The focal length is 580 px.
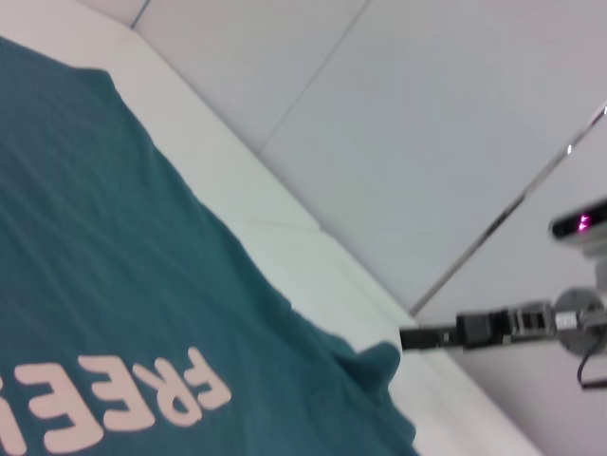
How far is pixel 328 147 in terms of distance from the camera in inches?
36.64

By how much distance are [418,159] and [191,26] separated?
0.49 metres

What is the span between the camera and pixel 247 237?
2.185 feet

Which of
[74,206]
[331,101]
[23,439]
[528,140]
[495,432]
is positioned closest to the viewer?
[23,439]

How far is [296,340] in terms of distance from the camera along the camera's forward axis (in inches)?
20.44

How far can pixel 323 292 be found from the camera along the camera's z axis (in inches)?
27.11

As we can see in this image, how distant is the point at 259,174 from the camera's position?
2.991ft

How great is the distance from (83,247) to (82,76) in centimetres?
34.7

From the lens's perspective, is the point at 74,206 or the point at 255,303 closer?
the point at 74,206

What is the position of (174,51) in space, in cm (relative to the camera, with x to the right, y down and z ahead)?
(-22.3, -32.9, 106.3)

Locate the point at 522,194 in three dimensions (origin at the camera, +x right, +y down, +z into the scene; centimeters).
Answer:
(30.8, -5.2, 79.9)

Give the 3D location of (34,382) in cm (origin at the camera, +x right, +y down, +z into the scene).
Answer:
(-13.6, 7.8, 30.2)

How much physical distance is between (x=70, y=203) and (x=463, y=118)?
576mm

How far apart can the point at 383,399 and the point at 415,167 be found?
0.43 m

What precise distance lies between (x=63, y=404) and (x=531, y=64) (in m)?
0.73

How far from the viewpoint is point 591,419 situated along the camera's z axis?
0.74m

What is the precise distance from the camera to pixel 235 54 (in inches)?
39.63

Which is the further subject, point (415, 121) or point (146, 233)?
point (415, 121)

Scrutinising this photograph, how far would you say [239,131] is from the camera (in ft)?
3.31

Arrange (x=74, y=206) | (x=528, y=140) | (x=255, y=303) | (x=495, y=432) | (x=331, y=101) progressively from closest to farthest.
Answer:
(x=74, y=206), (x=255, y=303), (x=495, y=432), (x=528, y=140), (x=331, y=101)

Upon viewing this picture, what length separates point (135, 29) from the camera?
1.10 meters

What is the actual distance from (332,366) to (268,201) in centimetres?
36.8

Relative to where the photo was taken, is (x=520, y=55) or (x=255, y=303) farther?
(x=520, y=55)
